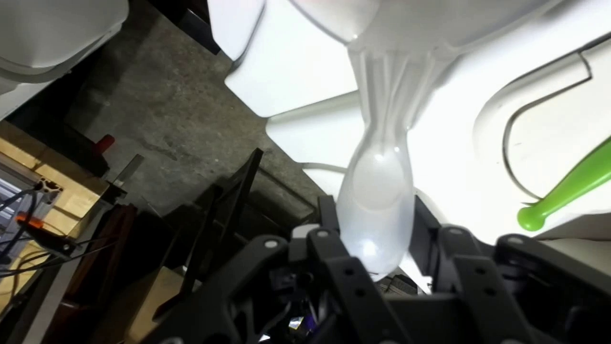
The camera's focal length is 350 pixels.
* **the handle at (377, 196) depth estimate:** 15.5 cm
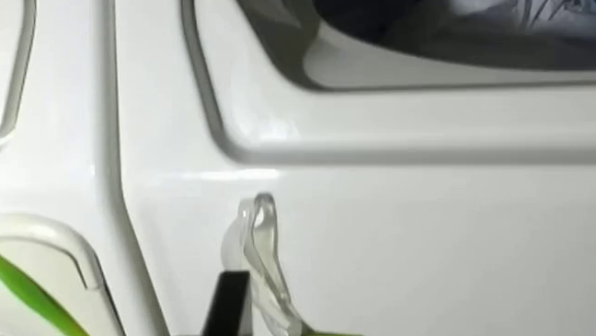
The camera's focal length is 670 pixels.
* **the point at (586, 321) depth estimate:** 47.9 cm
